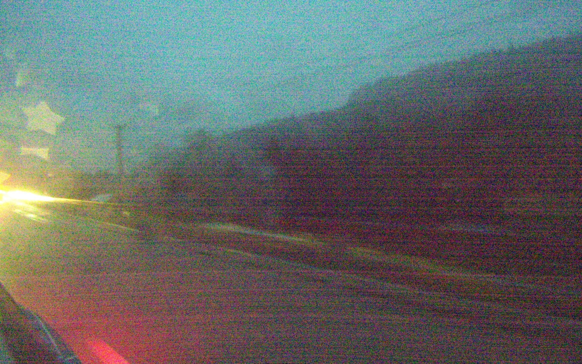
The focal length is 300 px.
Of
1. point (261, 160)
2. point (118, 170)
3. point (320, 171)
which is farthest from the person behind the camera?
point (261, 160)

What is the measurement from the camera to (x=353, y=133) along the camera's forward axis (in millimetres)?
24262

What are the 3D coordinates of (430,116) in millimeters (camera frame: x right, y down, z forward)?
(7865, -3413, 16545)

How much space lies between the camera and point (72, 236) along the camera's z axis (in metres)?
9.18

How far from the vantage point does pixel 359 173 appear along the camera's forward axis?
76.3ft

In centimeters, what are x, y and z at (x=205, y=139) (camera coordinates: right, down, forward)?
(-1852, -916, 6912)

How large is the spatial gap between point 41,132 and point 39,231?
912 centimetres

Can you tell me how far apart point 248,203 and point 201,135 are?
144 ft

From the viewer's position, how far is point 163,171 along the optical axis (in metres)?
40.7

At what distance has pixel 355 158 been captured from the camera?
21517 millimetres

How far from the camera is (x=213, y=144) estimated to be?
72.4 m

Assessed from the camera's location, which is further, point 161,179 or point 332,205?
point 161,179

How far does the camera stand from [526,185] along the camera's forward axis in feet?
44.3

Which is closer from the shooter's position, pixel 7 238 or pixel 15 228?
pixel 7 238

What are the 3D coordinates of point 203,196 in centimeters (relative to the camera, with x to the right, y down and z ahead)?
(-962, 172, 3525)

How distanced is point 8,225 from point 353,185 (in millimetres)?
20261

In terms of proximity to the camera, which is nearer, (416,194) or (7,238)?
(7,238)

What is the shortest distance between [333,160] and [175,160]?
26.3 meters

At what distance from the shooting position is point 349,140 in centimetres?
2297

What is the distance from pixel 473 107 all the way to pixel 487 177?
207 inches

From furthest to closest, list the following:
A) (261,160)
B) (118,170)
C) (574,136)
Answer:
1. (261,160)
2. (118,170)
3. (574,136)

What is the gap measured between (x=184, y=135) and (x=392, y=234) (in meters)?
62.5

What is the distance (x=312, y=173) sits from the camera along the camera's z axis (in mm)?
24620
